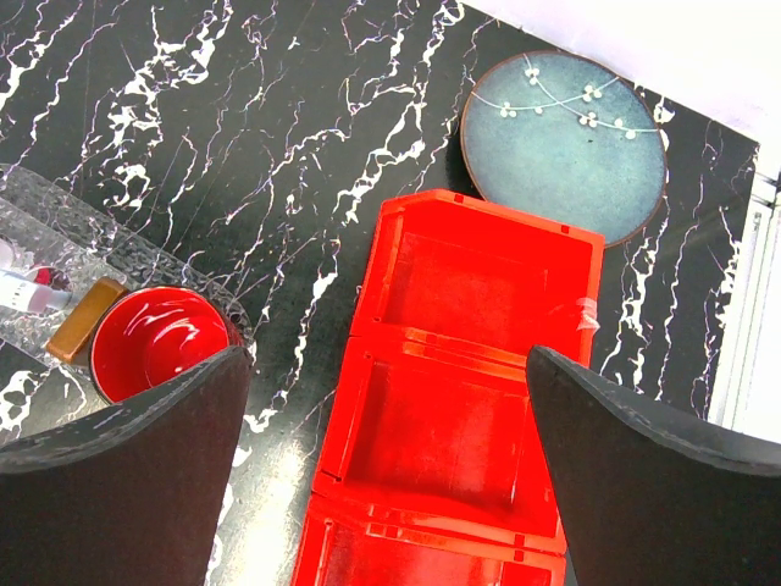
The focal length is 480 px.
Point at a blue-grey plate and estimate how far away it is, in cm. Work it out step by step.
Location: (564, 147)
Edge pixels: (467, 103), (666, 178)
Span in pixels = sqrt((666 - 467)^2 + (178 - 103)^2) = 213 px
True span ≈ 21.1 cm
Distance from the camera = focal length * true span / span in pixels = 480 * 21.1 / 213 = 47.5 cm
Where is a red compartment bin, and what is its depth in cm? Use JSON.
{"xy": [470, 366], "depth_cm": 34.3}
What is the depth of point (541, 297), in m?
0.45
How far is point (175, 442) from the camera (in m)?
0.10
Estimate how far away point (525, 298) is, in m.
0.45
